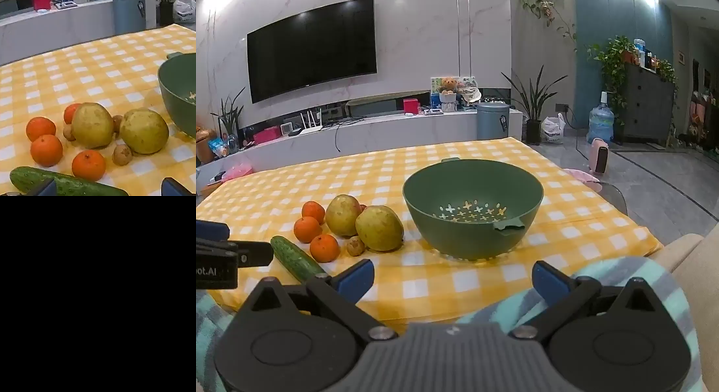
the small brown round fruits at 122,155 range from camera: 32.7 centimeters
point 16,13 range from camera: 193.6 centimeters
point 25,187 range from camera: 28.9 centimeters
